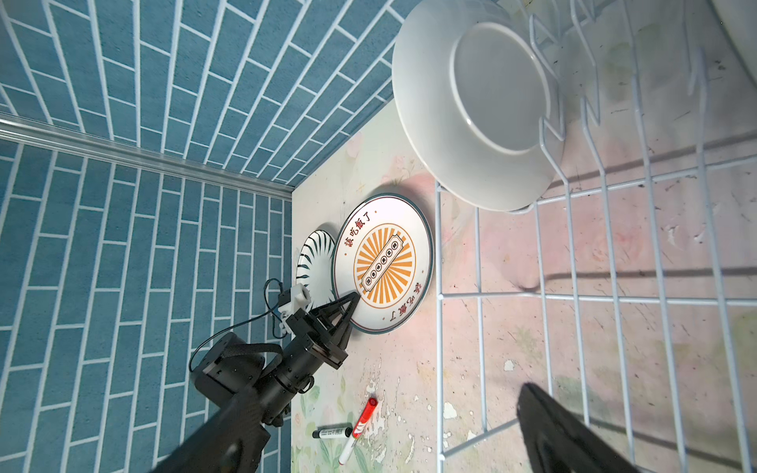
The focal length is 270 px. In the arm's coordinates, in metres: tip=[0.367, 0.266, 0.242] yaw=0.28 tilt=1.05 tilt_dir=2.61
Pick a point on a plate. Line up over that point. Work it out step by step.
Plate: at (385, 250)
Going straight down, the gripper lands at: (577, 345)
Offset right in the picture ≈ -0.245 m
Offset up in the picture ≈ 0.117 m
Picture right, in the arm's axes = (cos(yaw), sin(yaw)) = (cos(0.28), sin(0.28)) = (0.961, 0.276)
Picture up, in the arm's axes = (-sin(yaw), cos(yaw)) = (-0.276, 0.961)
Move = offset right × picture right + offset up × picture up = -0.245 × (0.961, 0.276) + 0.117 × (-0.276, 0.961) = (-0.268, 0.045) m
Target = tip + move = (0.367, 0.266) + (-0.268, 0.045) = (0.099, 0.311) m
Length of the move = √((-0.268)² + 0.045²) = 0.272 m
Lined up before the move (within 0.02 m)? 0.272 ≥ 0.02, so no
